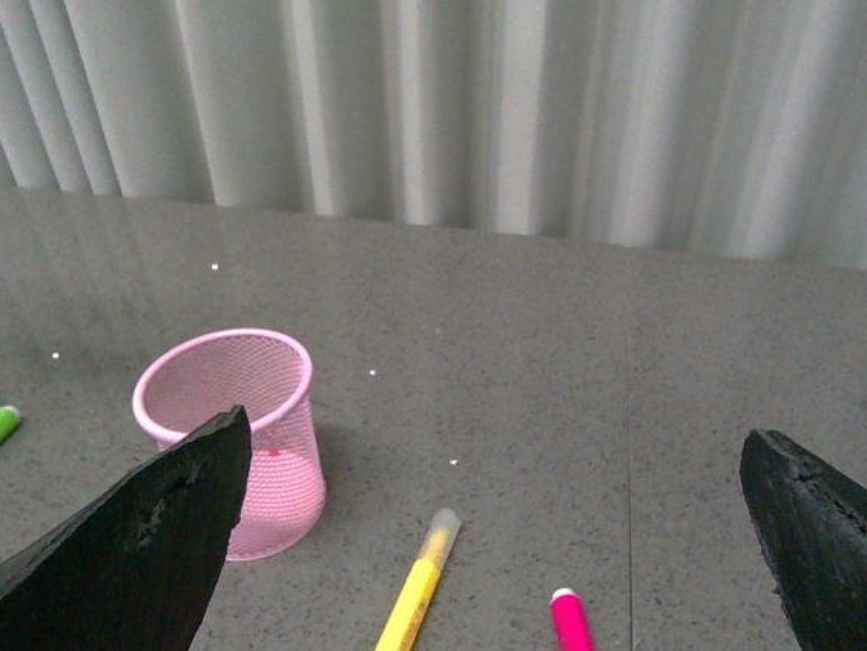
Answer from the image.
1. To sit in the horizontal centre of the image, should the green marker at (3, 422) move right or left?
Right.
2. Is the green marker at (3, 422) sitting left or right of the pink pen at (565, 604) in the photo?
Left.
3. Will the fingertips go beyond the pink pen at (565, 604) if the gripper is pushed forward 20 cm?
Yep.
